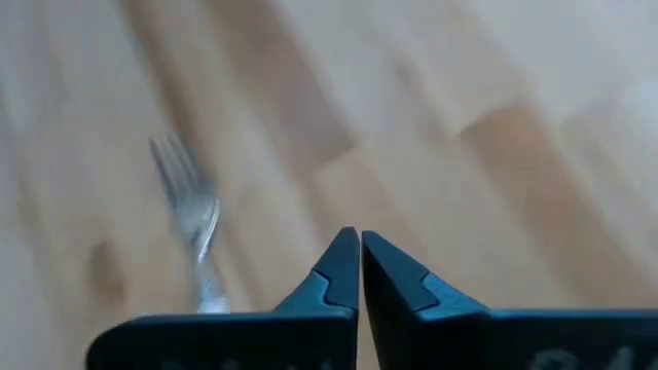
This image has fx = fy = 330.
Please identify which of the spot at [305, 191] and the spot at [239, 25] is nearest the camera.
spot at [305, 191]
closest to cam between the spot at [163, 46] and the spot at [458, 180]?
spot at [458, 180]
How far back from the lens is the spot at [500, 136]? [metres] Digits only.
0.164
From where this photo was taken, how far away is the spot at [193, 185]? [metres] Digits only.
0.179
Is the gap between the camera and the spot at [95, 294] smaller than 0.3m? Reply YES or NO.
YES
